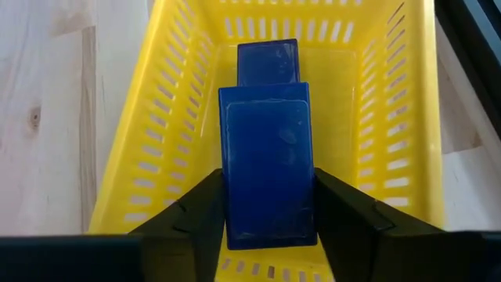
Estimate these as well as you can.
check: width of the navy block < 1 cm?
no
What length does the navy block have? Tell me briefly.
About 5.9 cm, I think.
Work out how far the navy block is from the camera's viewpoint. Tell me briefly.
Maybe 9.2 cm.
